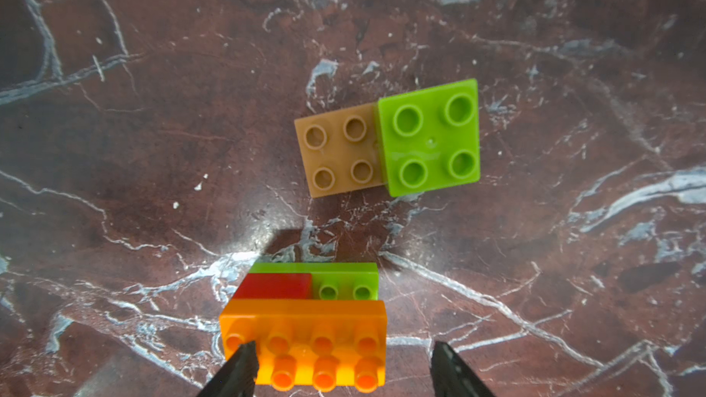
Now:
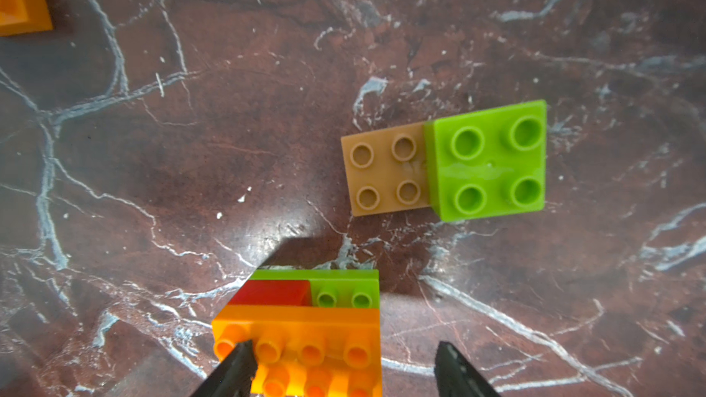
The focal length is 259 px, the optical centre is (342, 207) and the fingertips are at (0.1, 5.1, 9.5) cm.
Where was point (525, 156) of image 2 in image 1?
[460, 131]
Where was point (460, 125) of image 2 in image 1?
[400, 104]
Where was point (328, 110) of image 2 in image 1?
[281, 94]
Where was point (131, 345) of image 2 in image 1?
[90, 347]
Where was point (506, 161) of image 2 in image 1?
[444, 136]
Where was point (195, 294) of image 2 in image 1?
[156, 288]
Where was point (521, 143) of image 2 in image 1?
[456, 119]
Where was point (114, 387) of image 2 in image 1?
[74, 393]
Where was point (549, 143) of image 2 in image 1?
[487, 120]
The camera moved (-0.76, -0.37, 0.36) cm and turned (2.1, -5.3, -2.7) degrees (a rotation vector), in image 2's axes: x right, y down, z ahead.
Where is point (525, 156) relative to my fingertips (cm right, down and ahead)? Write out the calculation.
In image 1: (460, 131)
Lens distortion: small
With the camera's turn undone = (460, 131) rotated by (-2.1, 5.3, 2.7) degrees = (492, 144)
Disparity in x = 492 - 525 = -33 px
Pixels from centre = 492 - 342 = 150 px
Depth = (focal length * move right - pixels from centre * move ahead) / disparity = (259 * (-0.76) - 150 * 0.36) / (-33) = (-196.84 - 54) / (-33) = -250.84 / (-33) = 7.6 cm
Right of the camera = (x - centre x) * depth / focal length = (525 - 342) * 7.6 / 259 = 5.4 cm
Down from the camera = (y - centre y) * depth / focal length = (156 - 207) * 7.6 / 259 = -1.5 cm
From the fingertips = (right, down, depth) - fingertips = (5.4, -1.5, 7.6) - (0.1, 5.1, 9.5) = (5.3, -6.6, -1.9) cm
Between the fingers? no
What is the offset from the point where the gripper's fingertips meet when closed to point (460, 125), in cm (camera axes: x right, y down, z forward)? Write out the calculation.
In image 1: (400, 104)
Lens distortion: small
With the camera's turn undone = (400, 104) rotated by (-2.1, 5.3, 2.7) degrees = (429, 116)
Disparity in x = 429 - 460 = -31 px
Pixels from centre = 429 - 342 = 87 px
Depth = (focal length * move right - pixels from centre * move ahead) / disparity = (259 * (-0.76) - 87 * 0.36) / (-31) = (-196.84 - 31.32) / (-31) = -228.16 / (-31) = 7.4 cm
Right of the camera = (x - centre x) * depth / focal length = (460 - 342) * 7.4 / 259 = 3.4 cm
Down from the camera = (y - centre y) * depth / focal length = (125 - 207) * 7.4 / 259 = -2.3 cm
From the fingertips = (right, down, depth) - fingertips = (3.4, -2.3, 7.4) - (0.1, 5.1, 9.5) = (3.3, -7.4, -2.1) cm
Between the fingers? no
